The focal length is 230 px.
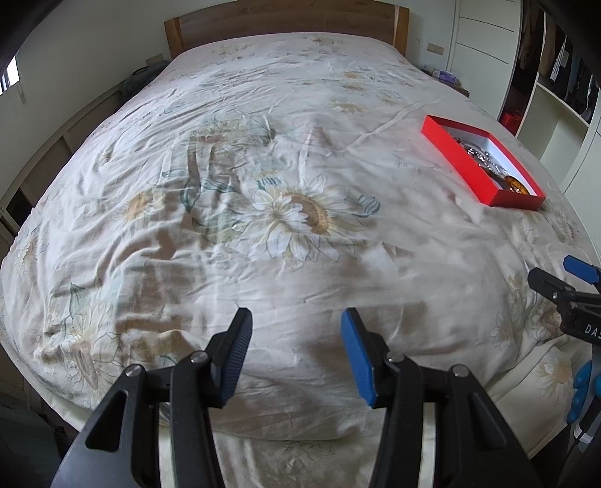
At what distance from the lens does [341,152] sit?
30.2cm

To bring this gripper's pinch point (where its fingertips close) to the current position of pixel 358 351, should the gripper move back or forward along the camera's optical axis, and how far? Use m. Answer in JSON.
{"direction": "back", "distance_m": 0.049}

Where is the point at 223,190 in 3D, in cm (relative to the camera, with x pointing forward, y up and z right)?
(25.5, 7.4, -8.7)

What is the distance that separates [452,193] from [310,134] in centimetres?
22.7

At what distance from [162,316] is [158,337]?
0.02m

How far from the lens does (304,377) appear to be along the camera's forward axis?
131 millimetres

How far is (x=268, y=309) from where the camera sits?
15.2 cm

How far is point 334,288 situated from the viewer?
159mm

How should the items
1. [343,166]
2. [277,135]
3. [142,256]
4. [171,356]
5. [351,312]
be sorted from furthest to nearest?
[277,135], [343,166], [142,256], [171,356], [351,312]

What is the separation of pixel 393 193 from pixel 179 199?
0.24 metres

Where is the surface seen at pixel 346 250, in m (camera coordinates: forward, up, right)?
(0.187, 0.002, 0.040)

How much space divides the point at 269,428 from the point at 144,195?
0.28 metres

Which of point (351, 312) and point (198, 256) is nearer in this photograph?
point (351, 312)

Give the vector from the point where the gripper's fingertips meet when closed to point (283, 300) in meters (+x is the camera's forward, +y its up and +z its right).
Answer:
(0.022, 0.003, -0.009)

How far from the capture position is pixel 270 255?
0.593ft

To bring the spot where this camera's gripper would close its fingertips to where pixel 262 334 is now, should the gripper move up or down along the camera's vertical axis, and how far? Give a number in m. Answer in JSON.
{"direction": "down", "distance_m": 0.019}

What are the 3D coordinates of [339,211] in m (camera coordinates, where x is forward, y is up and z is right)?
(0.217, 0.040, 0.041)

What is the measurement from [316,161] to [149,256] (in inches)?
8.85

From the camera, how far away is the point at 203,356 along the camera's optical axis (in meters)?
0.07

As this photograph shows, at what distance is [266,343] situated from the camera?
0.14m

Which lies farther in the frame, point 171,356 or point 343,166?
point 343,166

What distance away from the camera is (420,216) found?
0.745 feet

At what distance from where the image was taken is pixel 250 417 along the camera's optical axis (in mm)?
139

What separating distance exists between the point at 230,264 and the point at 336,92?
47.0 centimetres

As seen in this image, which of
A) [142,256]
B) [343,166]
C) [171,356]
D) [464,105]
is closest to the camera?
[171,356]

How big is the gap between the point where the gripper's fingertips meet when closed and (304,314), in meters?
0.02

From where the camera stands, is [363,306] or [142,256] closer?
[363,306]
